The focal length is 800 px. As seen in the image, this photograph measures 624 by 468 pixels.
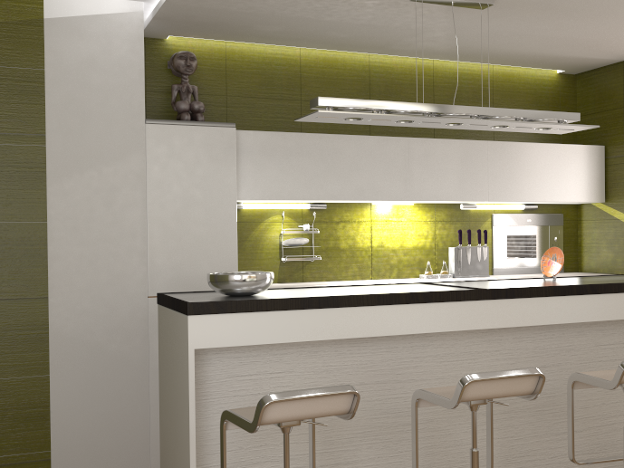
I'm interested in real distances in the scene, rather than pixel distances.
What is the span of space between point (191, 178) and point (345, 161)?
1.07 metres

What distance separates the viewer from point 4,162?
4.36m

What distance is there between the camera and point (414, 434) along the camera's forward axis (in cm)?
347

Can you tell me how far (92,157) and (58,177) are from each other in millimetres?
219

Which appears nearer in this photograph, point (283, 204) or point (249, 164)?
point (249, 164)

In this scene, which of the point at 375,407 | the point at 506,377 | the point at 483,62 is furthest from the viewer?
the point at 483,62

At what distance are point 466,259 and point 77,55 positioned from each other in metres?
2.98

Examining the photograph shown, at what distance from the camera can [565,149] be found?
5.91 metres

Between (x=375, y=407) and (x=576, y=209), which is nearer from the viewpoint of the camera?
(x=375, y=407)

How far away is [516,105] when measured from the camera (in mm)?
6146

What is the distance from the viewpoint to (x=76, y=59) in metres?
4.50

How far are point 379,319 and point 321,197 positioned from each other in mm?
1645

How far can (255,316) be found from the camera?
3.47 meters

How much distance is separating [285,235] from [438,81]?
5.42 ft

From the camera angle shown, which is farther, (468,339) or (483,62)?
(483,62)

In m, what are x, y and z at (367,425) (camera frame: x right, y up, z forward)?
(0.27, -0.93, 3.89)

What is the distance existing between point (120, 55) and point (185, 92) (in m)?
0.55

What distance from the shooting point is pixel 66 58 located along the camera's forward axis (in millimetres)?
4484

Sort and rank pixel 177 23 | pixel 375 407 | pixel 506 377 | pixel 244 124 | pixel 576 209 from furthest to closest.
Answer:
pixel 576 209
pixel 244 124
pixel 177 23
pixel 375 407
pixel 506 377

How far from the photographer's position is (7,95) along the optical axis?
4372 millimetres

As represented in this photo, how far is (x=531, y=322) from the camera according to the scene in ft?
13.1

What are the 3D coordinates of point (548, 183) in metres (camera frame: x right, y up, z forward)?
(1.74, 0.37, 5.84)

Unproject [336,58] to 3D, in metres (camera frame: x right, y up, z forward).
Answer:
(0.17, 1.22, 5.59)
